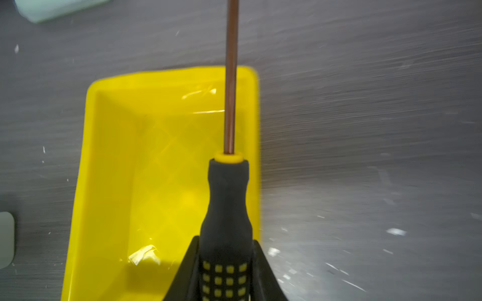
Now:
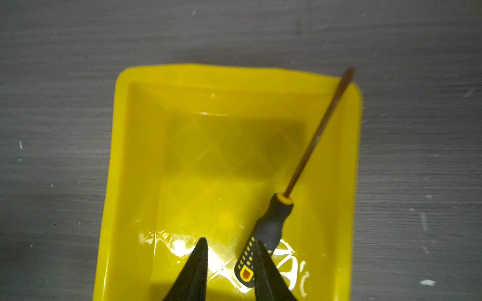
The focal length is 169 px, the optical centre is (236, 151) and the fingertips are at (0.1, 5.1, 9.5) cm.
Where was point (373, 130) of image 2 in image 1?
[330, 104]
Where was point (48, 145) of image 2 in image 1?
[65, 147]
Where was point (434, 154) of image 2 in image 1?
[385, 117]
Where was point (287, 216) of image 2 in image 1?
[247, 182]
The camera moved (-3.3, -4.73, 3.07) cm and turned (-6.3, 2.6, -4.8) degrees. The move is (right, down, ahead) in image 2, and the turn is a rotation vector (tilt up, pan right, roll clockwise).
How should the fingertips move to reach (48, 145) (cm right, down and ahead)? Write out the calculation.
In image 1: (65, 147)
Lens distortion: small
With the camera's turn undone = (65, 147) rotated by (6.3, -2.6, 4.8) degrees = (48, 112)
Disparity in y = 112 - 145 = -33 px
Pixels from centre = 112 - 151 = -39 px
Depth = (focal length × move down - pixels from centre × move ahead) / disparity = (169 × (-4.73) - (-39) × 3.07) / (-33) = (-799.37 - (-119.73)) / (-33) = -679.64 / (-33) = 20.6 cm
Right of the camera = (x - centre x) × depth / focal length = (48 - 236) × 20.6 / 169 = -22.9 cm
Down from the camera = (y - centre y) × depth / focal length = (145 - 151) × 20.6 / 169 = -0.7 cm
From the fingertips = (right, down, depth) - fingertips = (-22.9, -0.7, 20.6) - (0.1, 5.1, 9.5) = (-23.0, -5.8, 11.1) cm
Is that point where the fingertips would close? no
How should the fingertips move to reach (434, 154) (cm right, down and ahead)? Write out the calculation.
In image 1: (385, 117)
Lens distortion: small
With the camera's turn undone = (385, 117) rotated by (6.3, -2.6, 4.8) degrees = (378, 111)
Disparity in x = 378 - 434 = -56 px
Pixels from centre = 378 - 236 = 142 px
Depth = (focal length × move right - pixels from centre × move ahead) / disparity = (169 × (-3.3) - 142 × 3.07) / (-56) = (-557.7 - 435.94) / (-56) = -993.64 / (-56) = 17.7 cm
Right of the camera = (x - centre x) × depth / focal length = (434 - 236) × 17.7 / 169 = 20.7 cm
Down from the camera = (y - centre y) × depth / focal length = (154 - 151) × 17.7 / 169 = 0.3 cm
From the fingertips = (right, down, depth) - fingertips = (20.7, 0.3, 17.7) - (0.1, 5.1, 9.5) = (20.6, -4.8, 8.2) cm
Is that point where the fingertips would close? no
